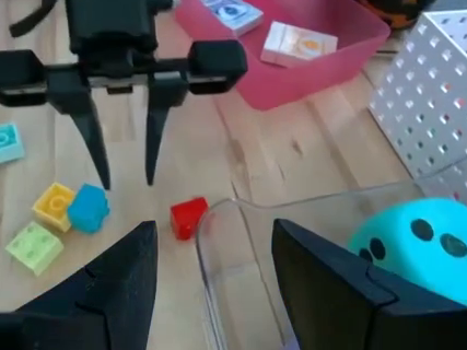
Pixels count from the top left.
Query: Which is closer, the yellow block @ 54,205 or the red block @ 188,217, to the gripper fingertips?
Result: red block
Query: distance camera the blue block @ 90,207
Answer in centimeters. Just the number.
Result: 30.4
Query: how far forward must the claw go to be level with the light green block @ 35,247
Answer in centimeters. Just the number.
Result: 15.8
Query: Please state the horizontal and vertical adjustment that aligns the gripper's axis with the light green block @ 35,247. Answer in centimeters. Just the number. Use signs: + is right and up.
Result: (-13.7, -9.9)
